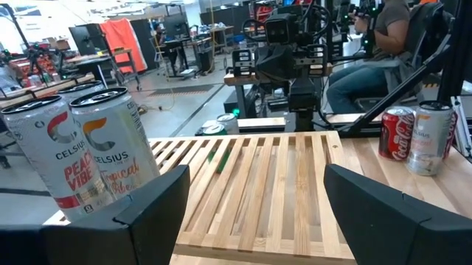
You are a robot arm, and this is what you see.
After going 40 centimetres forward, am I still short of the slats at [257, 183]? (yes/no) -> No
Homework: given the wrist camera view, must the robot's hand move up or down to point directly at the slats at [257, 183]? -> down
